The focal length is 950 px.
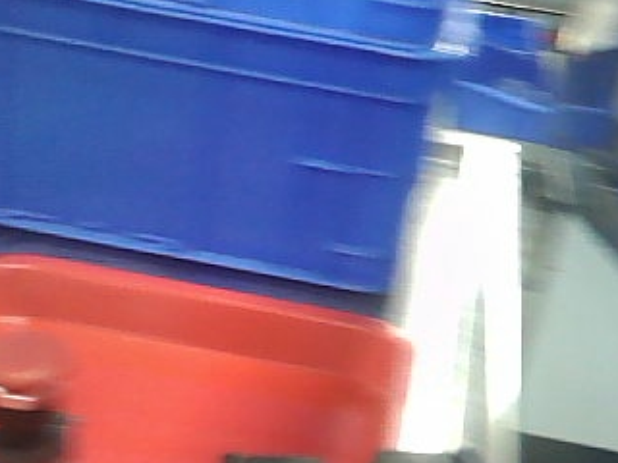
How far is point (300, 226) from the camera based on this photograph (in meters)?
0.613

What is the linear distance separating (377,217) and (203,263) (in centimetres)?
12.2

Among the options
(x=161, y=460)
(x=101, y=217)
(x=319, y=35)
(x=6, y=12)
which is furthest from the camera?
(x=101, y=217)

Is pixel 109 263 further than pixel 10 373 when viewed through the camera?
Yes

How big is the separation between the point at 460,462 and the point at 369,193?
496 millimetres

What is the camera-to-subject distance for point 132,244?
638mm

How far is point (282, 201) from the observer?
0.609 m

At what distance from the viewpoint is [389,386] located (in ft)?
1.638

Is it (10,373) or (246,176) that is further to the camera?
(246,176)

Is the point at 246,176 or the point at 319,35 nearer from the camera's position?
the point at 319,35

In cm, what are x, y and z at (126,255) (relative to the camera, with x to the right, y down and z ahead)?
(-12.0, 1.6, 63.9)

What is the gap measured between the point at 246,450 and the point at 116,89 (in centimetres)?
26.2

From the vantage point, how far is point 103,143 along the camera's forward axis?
0.619m

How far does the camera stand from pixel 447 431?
481mm

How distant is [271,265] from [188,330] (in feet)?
0.353

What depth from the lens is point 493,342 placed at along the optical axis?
1.886 ft

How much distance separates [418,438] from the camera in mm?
466

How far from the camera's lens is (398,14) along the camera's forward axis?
554mm

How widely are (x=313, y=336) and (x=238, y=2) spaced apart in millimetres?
203

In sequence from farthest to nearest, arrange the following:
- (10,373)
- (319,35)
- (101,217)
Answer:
(101,217), (319,35), (10,373)

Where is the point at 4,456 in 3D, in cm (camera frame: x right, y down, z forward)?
(-11.6, 8.6, 37.0)

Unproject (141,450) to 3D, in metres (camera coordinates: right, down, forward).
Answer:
(-0.078, 0.103, 0.447)

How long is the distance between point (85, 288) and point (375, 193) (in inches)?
7.26
